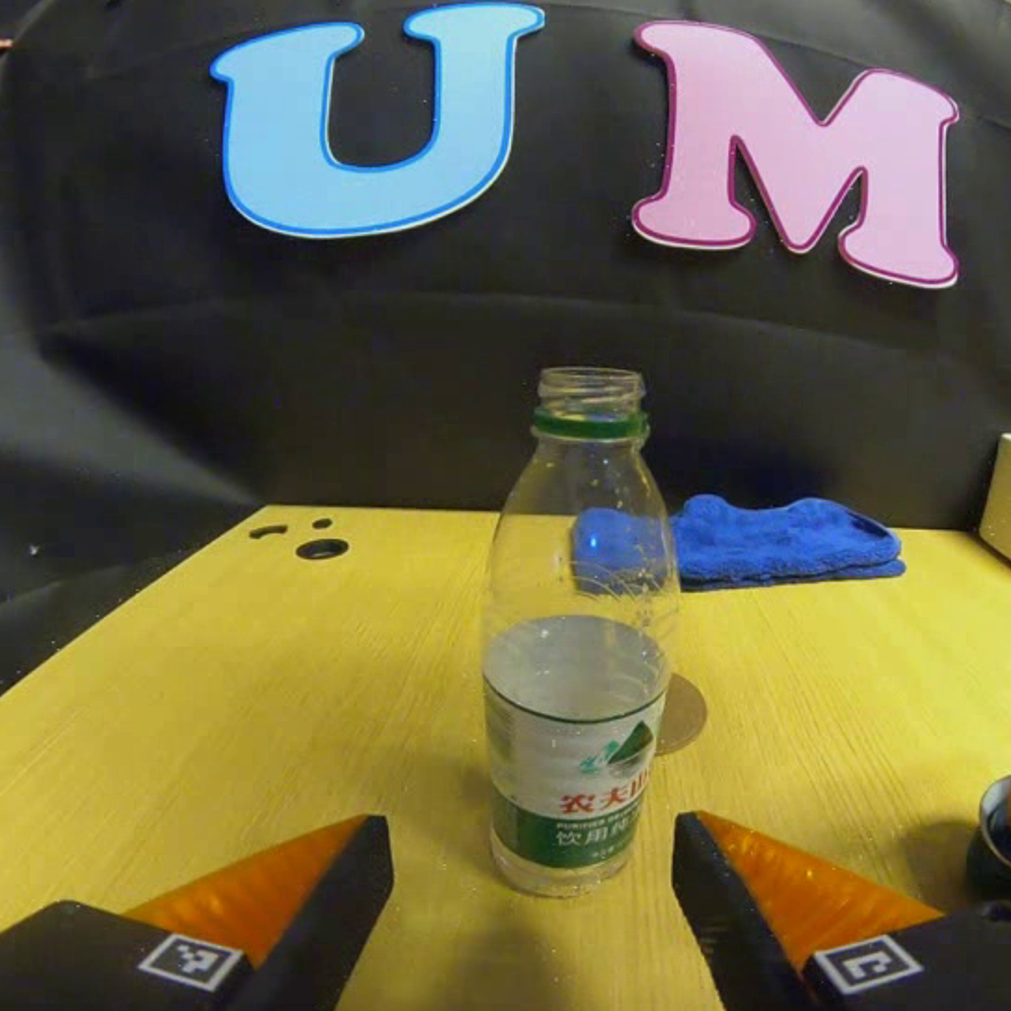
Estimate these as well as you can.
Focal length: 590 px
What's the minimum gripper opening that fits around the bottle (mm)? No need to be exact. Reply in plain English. About 57 mm, judging by the image.
